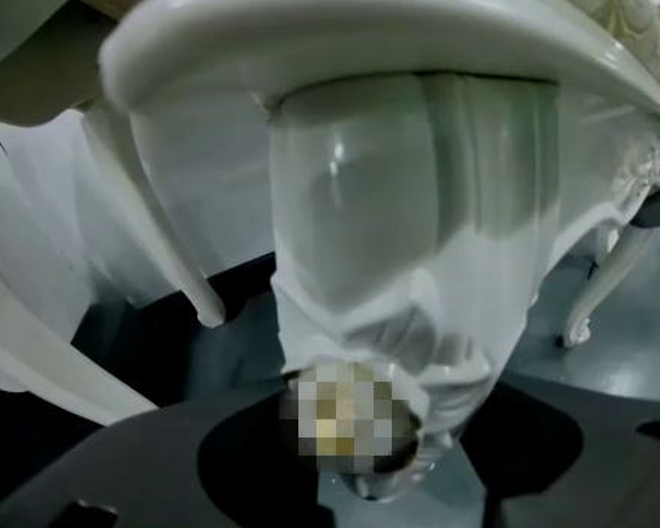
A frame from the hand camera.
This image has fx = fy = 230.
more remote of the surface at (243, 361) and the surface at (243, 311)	The surface at (243, 311).
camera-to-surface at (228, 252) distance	22.4 inches.
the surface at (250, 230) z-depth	21.7 inches.
